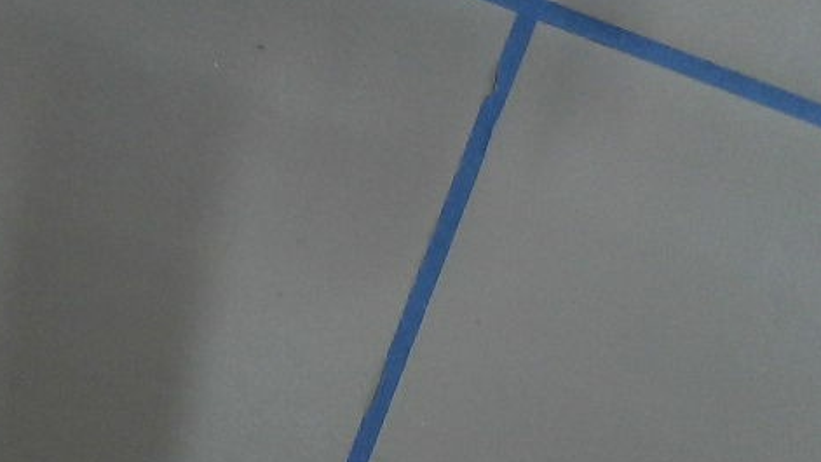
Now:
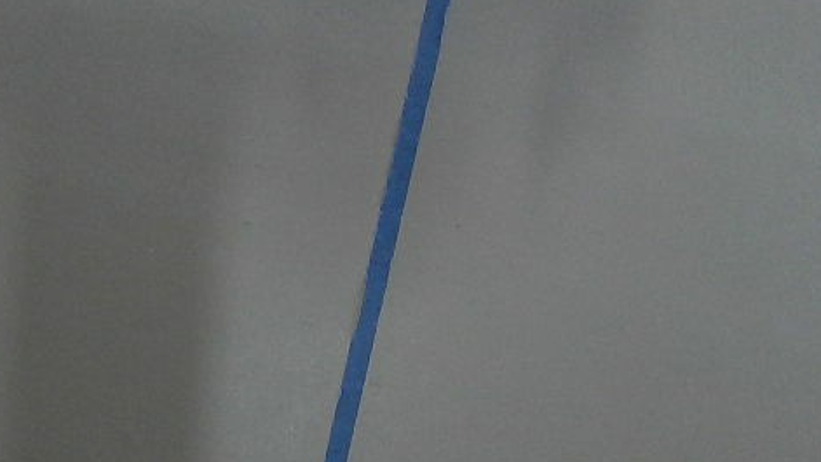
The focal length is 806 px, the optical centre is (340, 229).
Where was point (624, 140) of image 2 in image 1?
[641, 264]
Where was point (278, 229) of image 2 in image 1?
[310, 303]
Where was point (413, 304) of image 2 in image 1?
[427, 389]
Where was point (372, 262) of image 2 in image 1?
[393, 345]
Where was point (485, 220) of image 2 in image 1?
[504, 320]
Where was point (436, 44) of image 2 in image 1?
[482, 153]
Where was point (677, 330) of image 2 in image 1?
[665, 444]
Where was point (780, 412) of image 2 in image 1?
out of view
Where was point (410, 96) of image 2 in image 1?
[451, 197]
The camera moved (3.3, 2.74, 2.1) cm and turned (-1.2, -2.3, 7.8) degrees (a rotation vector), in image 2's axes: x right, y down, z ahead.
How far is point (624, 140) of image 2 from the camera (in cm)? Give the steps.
In image 1: (641, 264)
Lens distortion: small
Corrected for the turn = (641, 264) rotated by (1.2, 2.3, -7.8) degrees = (679, 204)
Shift in y = 204 - 140 = 64 px
Pixels from centre = 204 - 229 = -25 px
Depth = (focal length · move down - pixels from centre · move ahead) / shift = (806 · 2.74 - (-25) · 2.1) / 64 = (2208.44 - (-52.5)) / 64 = 2260.94 / 64 = 35.3 cm
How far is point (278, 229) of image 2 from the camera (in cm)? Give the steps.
In image 1: (310, 303)
Lens distortion: small
Corrected for the turn = (310, 303) rotated by (1.2, 2.3, -7.8) degrees = (351, 287)
Shift in x = 351 - 278 = 73 px
Pixels from centre = 351 - 340 = 11 px
Depth = (focal length · move right - pixels from centre · move ahead) / shift = (806 · 3.3 - 11 · 2.1) / 73 = (2659.8 - 23.1) / 73 = 2636.7 / 73 = 36.1 cm
